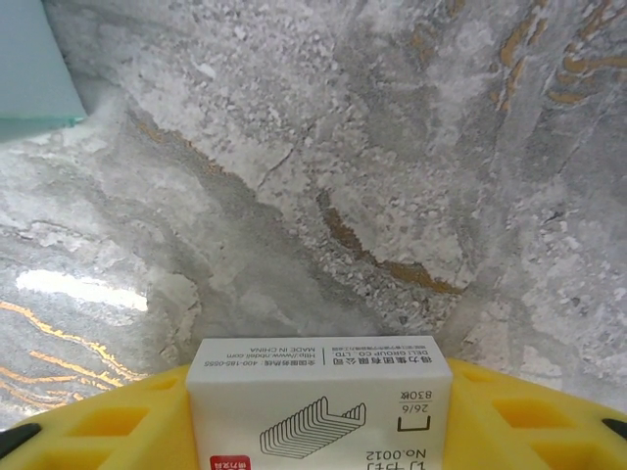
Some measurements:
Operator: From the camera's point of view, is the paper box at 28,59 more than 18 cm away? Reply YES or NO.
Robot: NO
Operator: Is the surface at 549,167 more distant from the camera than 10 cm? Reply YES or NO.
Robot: NO
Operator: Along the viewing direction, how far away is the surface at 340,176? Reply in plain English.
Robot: Seen from the camera, the surface at 340,176 lies at a depth of 8.0 cm.
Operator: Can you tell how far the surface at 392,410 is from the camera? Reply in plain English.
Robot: The surface at 392,410 sits 8.0 cm from the camera.
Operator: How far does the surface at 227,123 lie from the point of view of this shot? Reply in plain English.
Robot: In camera coordinates, the surface at 227,123 has a depth of 7.7 cm.
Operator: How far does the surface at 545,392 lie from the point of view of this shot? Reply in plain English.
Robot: Judging by eye, the surface at 545,392 is 7.2 cm from the camera.
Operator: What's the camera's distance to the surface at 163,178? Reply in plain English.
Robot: In camera coordinates, the surface at 163,178 has a depth of 8.0 cm.
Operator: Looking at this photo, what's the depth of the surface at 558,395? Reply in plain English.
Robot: The surface at 558,395 is at a depth of 7.1 cm.
